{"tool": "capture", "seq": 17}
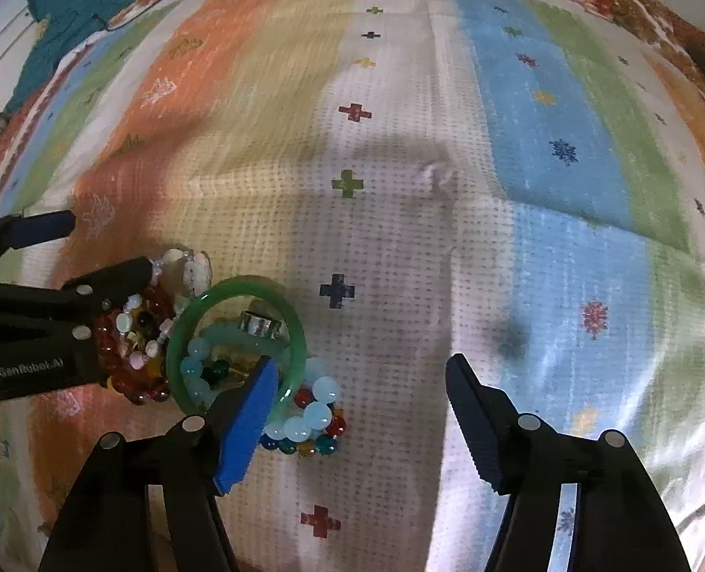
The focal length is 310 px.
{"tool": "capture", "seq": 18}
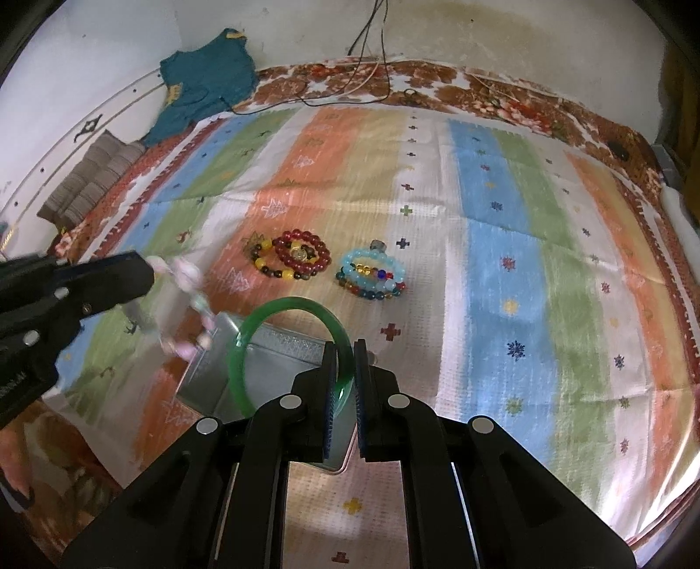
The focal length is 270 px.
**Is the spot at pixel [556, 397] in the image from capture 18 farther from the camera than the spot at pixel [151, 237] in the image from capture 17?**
Yes.

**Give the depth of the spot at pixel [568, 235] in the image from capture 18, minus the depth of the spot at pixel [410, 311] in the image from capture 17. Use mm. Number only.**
179

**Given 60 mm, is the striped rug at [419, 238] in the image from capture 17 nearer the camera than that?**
No.

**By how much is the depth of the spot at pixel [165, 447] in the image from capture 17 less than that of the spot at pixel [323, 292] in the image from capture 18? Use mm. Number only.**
232

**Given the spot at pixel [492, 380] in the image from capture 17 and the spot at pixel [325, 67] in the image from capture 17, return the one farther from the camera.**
spot at pixel [325, 67] in the image from capture 17

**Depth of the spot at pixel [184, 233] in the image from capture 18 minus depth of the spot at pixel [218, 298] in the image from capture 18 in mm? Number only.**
72

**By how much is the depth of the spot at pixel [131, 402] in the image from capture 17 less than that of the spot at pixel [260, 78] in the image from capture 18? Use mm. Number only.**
612

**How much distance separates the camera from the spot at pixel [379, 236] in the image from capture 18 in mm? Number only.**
331

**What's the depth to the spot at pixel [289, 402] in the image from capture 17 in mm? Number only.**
125

